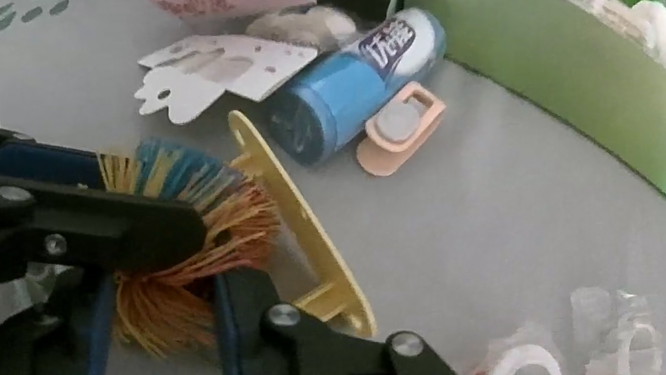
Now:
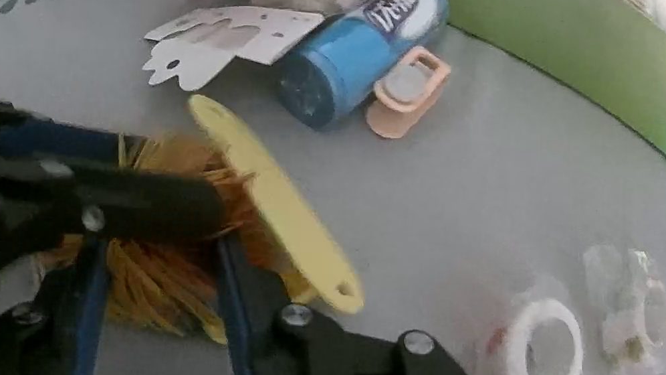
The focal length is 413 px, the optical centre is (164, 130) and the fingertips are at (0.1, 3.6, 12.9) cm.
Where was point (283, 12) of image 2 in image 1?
[278, 45]
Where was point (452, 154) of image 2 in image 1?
[442, 193]
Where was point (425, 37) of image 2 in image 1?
[421, 73]
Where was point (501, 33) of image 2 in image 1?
[499, 67]
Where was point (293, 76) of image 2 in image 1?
[284, 112]
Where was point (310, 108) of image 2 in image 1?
[300, 145]
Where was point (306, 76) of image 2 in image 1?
[296, 113]
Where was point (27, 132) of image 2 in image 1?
[5, 155]
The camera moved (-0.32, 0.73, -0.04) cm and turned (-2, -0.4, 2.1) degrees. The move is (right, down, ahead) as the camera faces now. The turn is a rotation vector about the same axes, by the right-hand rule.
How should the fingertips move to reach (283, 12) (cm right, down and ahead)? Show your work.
Match in image 1: (278, 45)
Lens distortion: too large to triangulate
Estimated depth ≈ 17.6 cm
Right of the camera ≈ 5.4 cm
Down from the camera ≈ -5.4 cm
From the fingertips = (right, down, depth) - fingertips = (5.4, -5.4, 17.6) - (0.1, 3.6, 12.9) = (5.3, -9.0, 4.7) cm
Between the fingers? no
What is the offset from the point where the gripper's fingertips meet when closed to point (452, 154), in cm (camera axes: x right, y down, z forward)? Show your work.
Match in image 1: (442, 193)
Lens distortion: too large to triangulate
Estimated depth ≈ 14.8 cm
Right of the camera ≈ 12.6 cm
Down from the camera ≈ 1.0 cm
From the fingertips = (right, down, depth) - fingertips = (12.6, 1.0, 14.8) - (0.1, 3.6, 12.9) = (12.5, -2.6, 1.9) cm
Between the fingers? no
